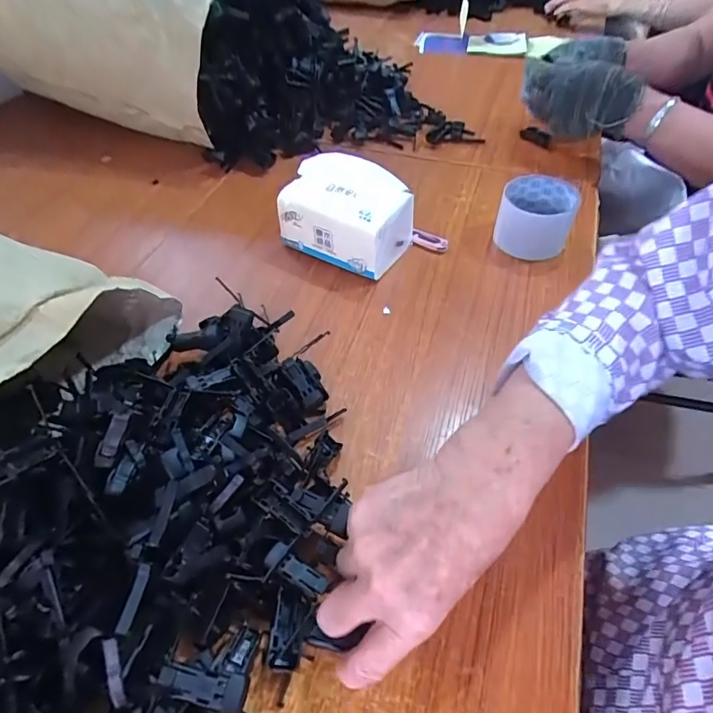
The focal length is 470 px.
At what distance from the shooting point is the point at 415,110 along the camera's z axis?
0.769 meters

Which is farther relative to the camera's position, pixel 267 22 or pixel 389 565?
pixel 267 22

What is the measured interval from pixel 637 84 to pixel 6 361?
0.721 meters

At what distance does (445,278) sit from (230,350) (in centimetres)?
25.2

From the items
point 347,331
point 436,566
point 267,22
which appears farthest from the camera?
point 267,22

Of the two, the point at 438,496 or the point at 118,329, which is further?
the point at 118,329

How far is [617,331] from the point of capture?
29.3 cm

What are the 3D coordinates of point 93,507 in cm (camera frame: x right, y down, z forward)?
(-17.7, 10.2, 31.9)

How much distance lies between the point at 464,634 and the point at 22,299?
389mm

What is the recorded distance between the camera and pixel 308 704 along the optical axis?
0.954ft

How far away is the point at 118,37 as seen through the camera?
585 millimetres

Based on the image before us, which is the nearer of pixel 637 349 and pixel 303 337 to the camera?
pixel 637 349

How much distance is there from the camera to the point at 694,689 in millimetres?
252

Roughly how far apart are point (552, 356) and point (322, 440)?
18.8cm

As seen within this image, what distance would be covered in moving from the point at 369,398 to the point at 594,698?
271mm

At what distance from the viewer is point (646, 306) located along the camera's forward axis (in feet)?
0.966

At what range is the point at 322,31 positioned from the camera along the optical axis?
0.765 m

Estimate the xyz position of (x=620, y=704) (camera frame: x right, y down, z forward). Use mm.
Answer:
(171, 225, 306)

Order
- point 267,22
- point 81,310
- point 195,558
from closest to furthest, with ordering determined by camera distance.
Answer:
point 195,558 < point 81,310 < point 267,22

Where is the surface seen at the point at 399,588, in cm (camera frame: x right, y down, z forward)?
(2.3, 12.3, 25.1)

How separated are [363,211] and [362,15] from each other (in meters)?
0.993

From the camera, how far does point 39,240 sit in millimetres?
659

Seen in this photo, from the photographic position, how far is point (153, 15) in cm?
56.9
